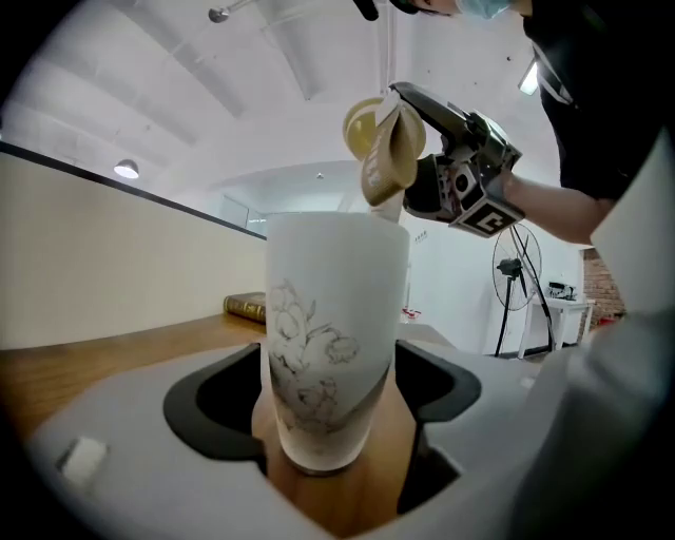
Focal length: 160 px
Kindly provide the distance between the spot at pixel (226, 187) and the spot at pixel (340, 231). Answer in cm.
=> It comes to 309 cm.
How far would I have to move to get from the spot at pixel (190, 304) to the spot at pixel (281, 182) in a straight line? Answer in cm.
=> They're about 399 cm apart.
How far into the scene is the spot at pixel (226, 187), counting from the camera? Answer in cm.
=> About 219 cm from the camera.
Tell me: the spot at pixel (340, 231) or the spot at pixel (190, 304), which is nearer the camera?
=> Looks like the spot at pixel (340, 231).
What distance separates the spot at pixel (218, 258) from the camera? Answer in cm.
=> 39 cm or so.
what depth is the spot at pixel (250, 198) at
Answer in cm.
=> The depth is 359 cm.
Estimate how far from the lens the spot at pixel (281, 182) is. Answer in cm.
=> It's 352 cm away.
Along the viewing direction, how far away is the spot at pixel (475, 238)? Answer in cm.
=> 135 cm from the camera.
